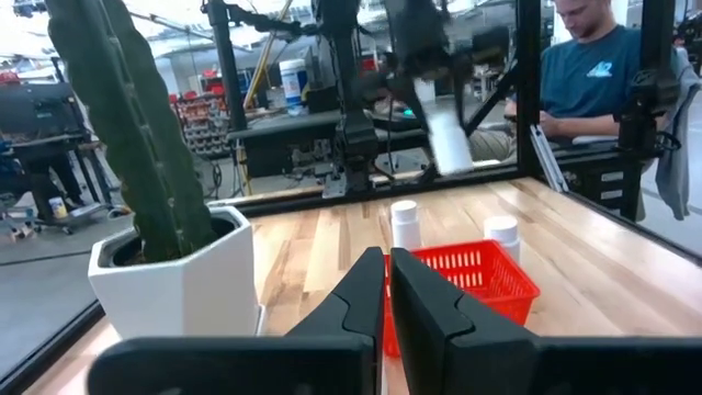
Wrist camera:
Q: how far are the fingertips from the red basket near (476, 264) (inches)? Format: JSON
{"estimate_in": 13.3}

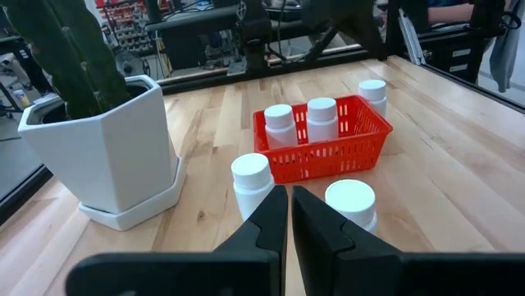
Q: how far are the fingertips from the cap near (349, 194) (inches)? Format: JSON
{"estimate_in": 4.4}

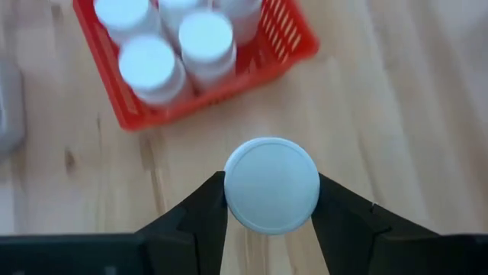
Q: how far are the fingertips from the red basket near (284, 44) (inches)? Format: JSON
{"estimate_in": 6.1}

